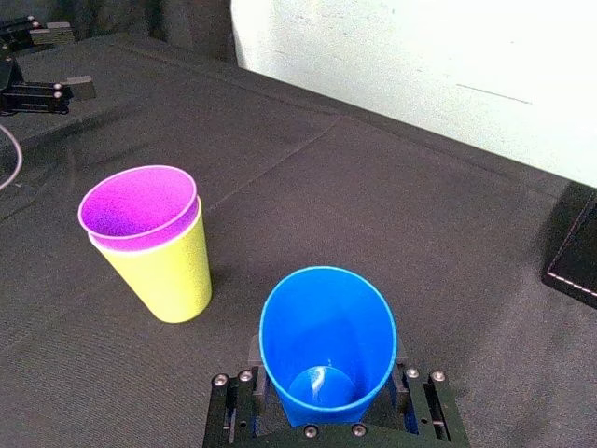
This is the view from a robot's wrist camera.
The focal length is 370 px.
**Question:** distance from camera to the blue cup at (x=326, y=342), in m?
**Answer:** It's roughly 0.197 metres from the lens.

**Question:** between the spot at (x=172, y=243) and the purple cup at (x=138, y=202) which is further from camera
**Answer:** The purple cup at (x=138, y=202) is the farther one.

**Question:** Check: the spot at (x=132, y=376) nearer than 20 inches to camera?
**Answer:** yes

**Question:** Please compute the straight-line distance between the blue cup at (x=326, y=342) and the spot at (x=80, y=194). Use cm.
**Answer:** My estimate is 30.0 centimetres.

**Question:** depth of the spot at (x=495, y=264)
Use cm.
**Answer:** About 28.4 centimetres.

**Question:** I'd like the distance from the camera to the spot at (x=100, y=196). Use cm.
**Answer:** The camera is 21.3 centimetres from the spot at (x=100, y=196).

